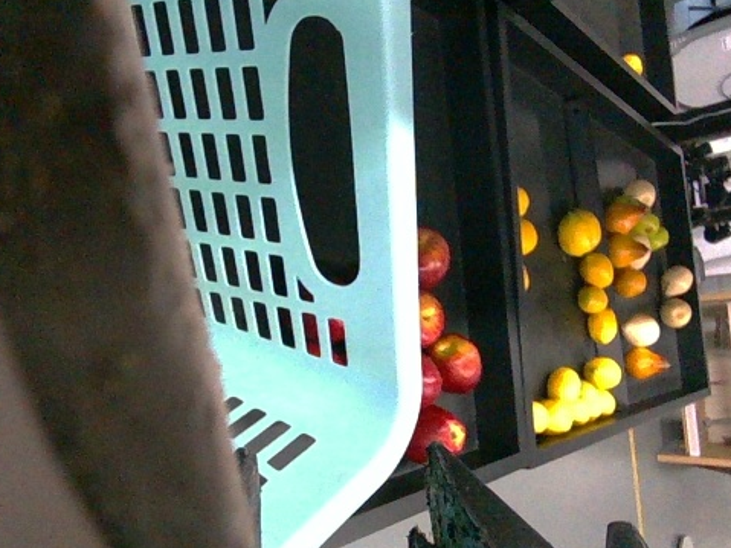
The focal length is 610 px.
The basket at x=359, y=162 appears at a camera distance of 22.4 cm.
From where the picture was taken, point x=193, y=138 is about 26.0 cm away.
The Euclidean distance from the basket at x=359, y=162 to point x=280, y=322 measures 9.1 cm.
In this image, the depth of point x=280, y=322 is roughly 27.9 cm.
